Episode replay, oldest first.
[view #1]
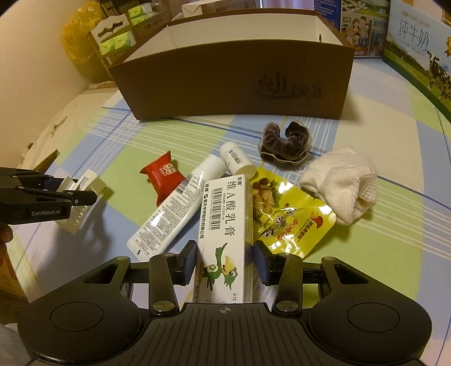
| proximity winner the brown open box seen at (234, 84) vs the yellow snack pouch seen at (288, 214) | the yellow snack pouch |
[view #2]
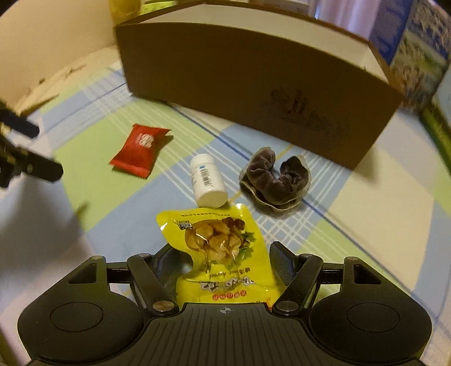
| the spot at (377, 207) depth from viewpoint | 19.2 cm |
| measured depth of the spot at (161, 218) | 12.7 cm |
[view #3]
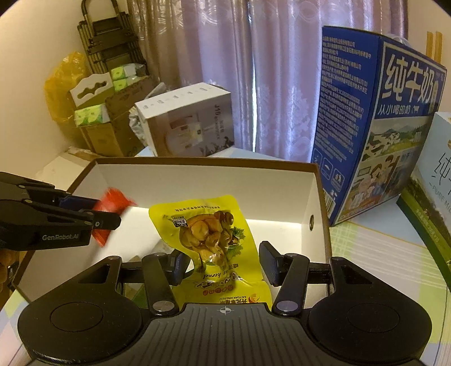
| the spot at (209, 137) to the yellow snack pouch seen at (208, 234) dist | 33.9 cm |
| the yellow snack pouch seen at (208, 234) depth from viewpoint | 13.1 cm |
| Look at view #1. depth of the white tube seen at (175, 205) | 21.9 cm |
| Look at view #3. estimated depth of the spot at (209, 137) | 43.6 cm |
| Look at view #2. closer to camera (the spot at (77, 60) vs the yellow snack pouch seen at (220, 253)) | the yellow snack pouch seen at (220, 253) |
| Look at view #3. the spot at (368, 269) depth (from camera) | 24.1 cm |
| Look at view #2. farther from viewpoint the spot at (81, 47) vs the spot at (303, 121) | the spot at (81, 47) |
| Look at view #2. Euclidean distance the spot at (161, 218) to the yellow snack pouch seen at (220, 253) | 4.3 cm |
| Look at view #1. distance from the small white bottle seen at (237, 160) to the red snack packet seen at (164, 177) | 8.3 cm |
